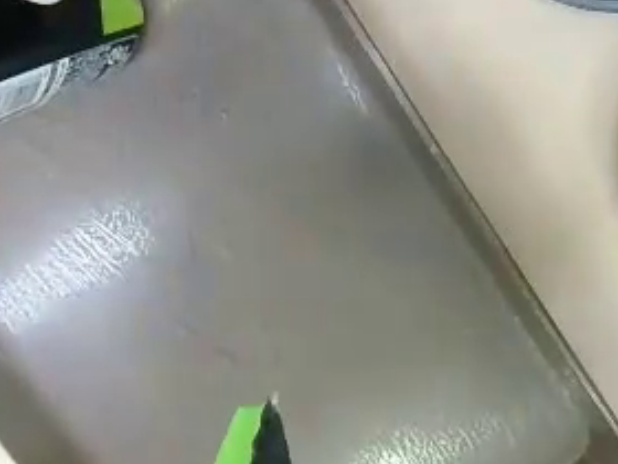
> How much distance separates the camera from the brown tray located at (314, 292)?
335 millimetres
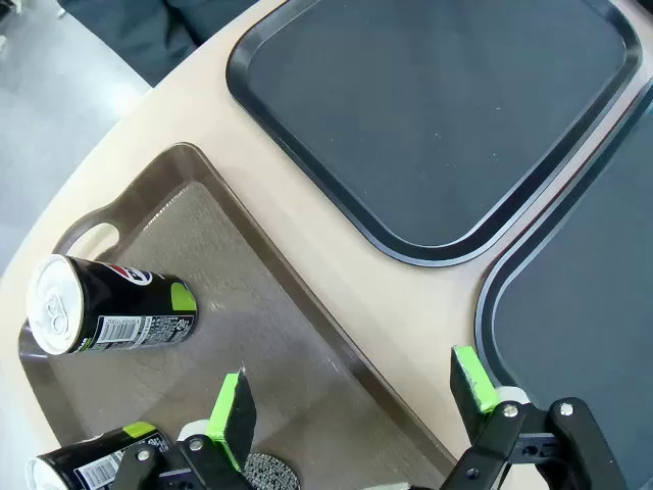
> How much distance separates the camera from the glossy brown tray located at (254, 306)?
253 millimetres
